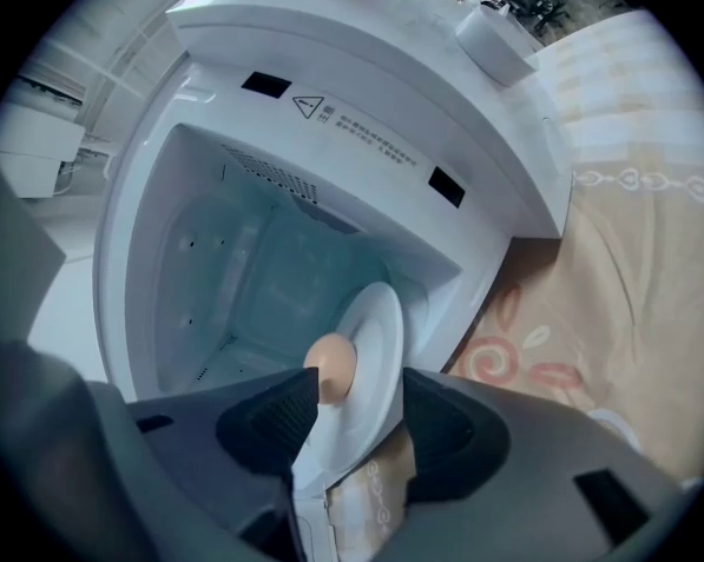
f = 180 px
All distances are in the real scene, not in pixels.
The point at (278,284) lies at a distance from the point at (201,290) of about 13.0 cm.
The distance separating the point at (289,279) and the point at (394,147) is roughly 28.3 cm.
Looking through the camera, the point at (352,371) is about 11.3 cm away.
From where the picture was taken, the point at (278,284) is about 31.1 cm away.
Measured from the camera, the closer of the point at (201,290) and the point at (328,375) is the point at (328,375).
